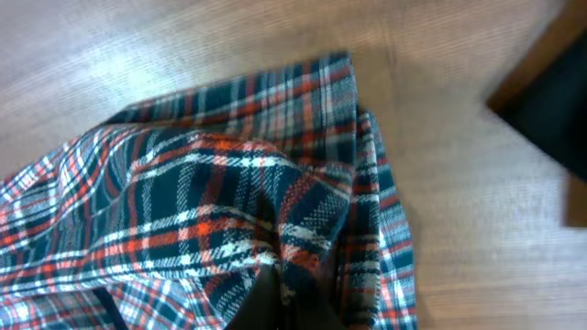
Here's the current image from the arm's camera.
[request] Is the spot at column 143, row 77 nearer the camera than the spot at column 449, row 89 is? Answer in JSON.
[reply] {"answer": false}
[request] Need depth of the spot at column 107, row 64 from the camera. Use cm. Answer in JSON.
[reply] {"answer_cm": 23.4}
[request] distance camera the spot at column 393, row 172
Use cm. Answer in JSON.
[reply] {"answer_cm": 22.6}
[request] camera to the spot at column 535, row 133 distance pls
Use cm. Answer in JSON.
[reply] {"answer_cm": 18.5}
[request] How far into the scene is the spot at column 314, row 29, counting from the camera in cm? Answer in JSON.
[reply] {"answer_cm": 19.8}
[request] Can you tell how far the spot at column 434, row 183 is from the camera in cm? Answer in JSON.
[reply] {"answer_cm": 22.3}
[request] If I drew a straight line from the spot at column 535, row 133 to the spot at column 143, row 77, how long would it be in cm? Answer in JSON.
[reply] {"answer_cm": 27.8}
